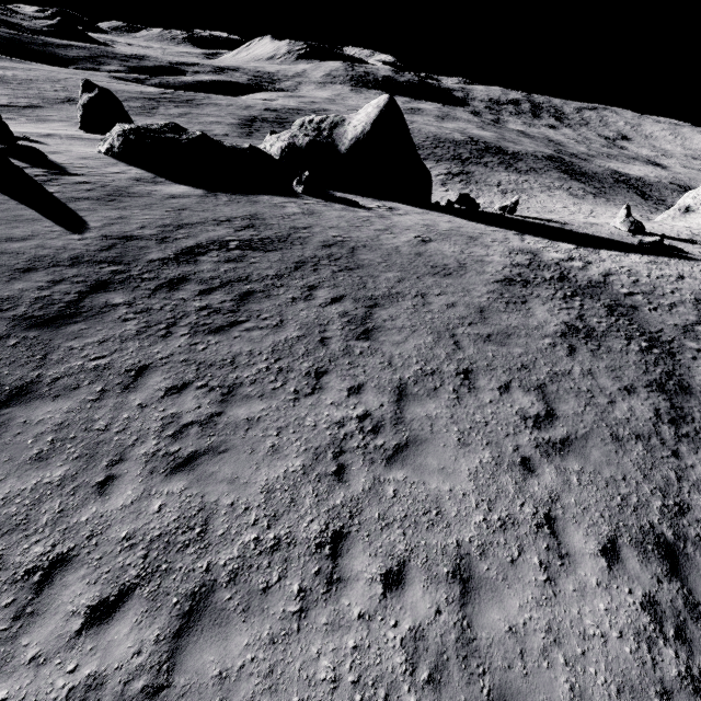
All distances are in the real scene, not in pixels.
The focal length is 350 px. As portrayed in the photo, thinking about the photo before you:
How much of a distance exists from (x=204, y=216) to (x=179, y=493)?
41.7ft

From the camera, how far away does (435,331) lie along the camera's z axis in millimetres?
11148

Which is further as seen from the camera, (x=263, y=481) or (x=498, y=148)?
(x=498, y=148)

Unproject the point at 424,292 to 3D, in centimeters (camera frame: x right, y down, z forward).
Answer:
(274, -213, 1301)

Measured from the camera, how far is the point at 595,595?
5.77 m

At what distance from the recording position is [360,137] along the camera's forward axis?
84.0ft

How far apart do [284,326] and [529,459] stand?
708cm

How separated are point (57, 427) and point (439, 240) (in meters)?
16.5

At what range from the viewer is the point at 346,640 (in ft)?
16.0

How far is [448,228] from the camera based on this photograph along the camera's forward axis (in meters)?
20.0

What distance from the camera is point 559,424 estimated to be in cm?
877

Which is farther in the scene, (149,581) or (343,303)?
(343,303)

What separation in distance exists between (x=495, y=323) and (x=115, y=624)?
11.9 m

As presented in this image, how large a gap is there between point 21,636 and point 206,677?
2417 millimetres

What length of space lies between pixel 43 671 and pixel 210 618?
1.89 meters

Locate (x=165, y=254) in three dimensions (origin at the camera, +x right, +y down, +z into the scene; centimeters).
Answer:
(-643, -334, 1222)

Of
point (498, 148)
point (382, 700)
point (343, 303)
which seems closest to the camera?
point (382, 700)

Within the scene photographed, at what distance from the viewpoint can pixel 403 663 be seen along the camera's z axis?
15.6ft

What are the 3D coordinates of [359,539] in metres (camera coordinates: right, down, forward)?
(0.16, 3.21, 5.95)

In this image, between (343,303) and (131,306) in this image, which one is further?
(343,303)

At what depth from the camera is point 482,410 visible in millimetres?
8766

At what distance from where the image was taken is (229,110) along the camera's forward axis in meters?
61.2

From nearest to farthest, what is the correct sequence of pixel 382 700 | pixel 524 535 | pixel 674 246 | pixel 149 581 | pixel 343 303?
pixel 382 700 → pixel 149 581 → pixel 524 535 → pixel 343 303 → pixel 674 246
